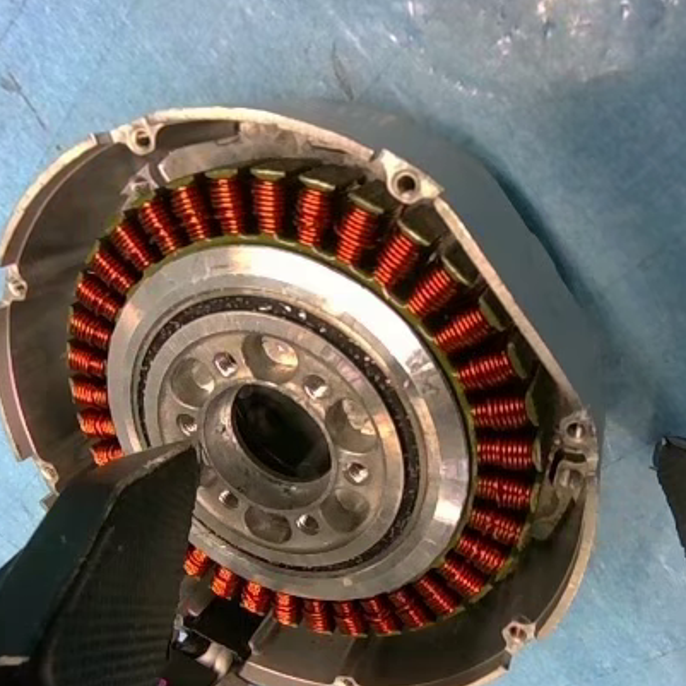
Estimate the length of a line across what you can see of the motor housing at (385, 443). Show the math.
True size ≈ 9.2 cm
Endpoints: (79, 144), (559, 614)
Size in pixels = √((559 - 79)² + (614 - 144)²) = 672 px
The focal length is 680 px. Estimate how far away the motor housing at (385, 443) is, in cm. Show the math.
Distance = focal length × true size / size in pixels = 680 × 9.2 / 672 = 9.3 cm
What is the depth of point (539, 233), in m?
0.099
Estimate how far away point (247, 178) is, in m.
0.086
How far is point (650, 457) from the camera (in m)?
0.109
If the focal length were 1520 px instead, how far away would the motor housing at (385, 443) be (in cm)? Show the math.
Distance = focal length × true size / size in pixels = 1520 × 9.2 / 672 = 20.8 cm
